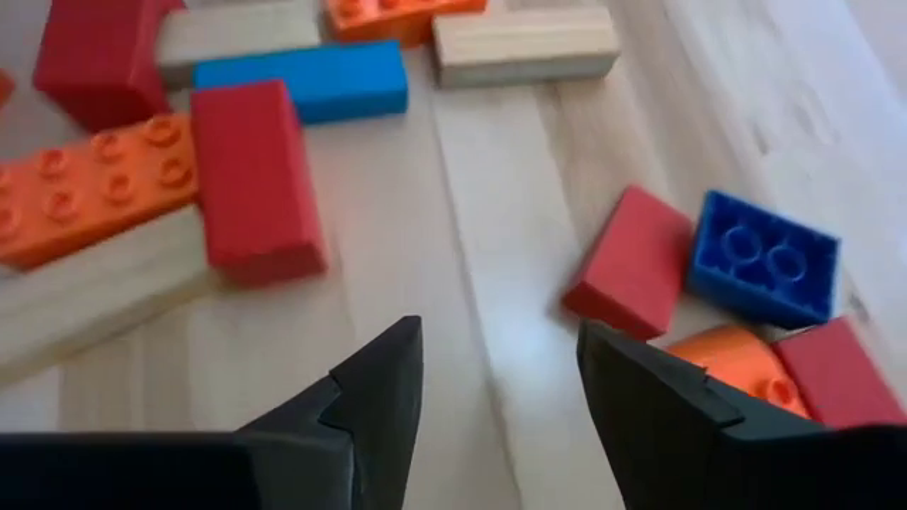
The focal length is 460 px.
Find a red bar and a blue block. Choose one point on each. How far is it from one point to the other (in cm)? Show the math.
Red bar: pixel (260, 210), depth ≈ 13.5 cm
Blue block: pixel (763, 264), depth ≈ 15.3 cm
Gap across the image ≈ 16.1 cm
Depth gap = 15.3 - 13.5 = 1.8 cm
Straight-line distance = √(gap across the image² + depth gap²) = √(16.1² + 1.8²) = 16.2 cm
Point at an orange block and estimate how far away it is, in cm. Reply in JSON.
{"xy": [89, 189], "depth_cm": 14.2}
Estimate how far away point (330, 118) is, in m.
0.177
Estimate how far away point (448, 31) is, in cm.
18.2
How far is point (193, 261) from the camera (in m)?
0.142
